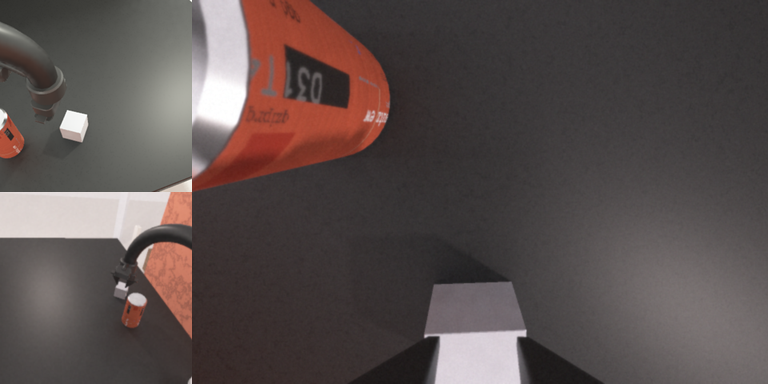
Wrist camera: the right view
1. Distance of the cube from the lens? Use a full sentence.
The depth at the cube is 15.0 cm.
